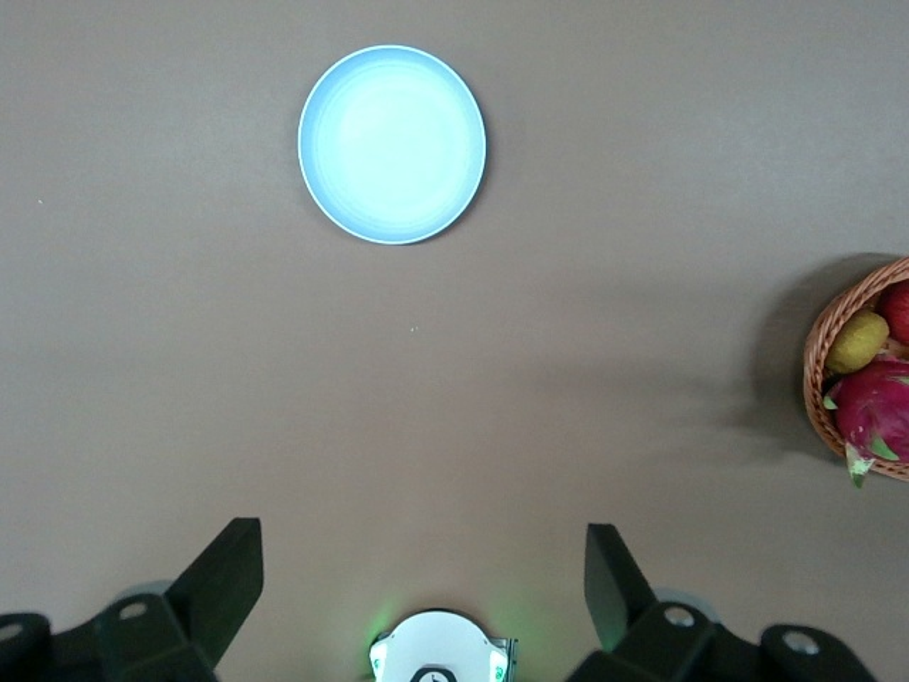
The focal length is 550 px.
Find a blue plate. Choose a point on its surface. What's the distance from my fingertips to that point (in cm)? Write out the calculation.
Where the fingertips would meet: at (424, 555), depth ≈ 16.4 cm
Blue plate: at (392, 135), depth ≈ 59.1 cm
Forward = object depth - fingertip depth = 59.1 - 16.4 = 42.7 cm
Right of the fingertips ≈ -6.1 cm
Down from the fingertips ≈ -29.0 cm
Total distance = √(forward² + right² + down²) = √(42.7² + (-6.1)² + (-29.0)²) = 52.0 cm
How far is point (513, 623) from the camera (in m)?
0.747
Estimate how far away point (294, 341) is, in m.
0.660
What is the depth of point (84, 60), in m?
0.589
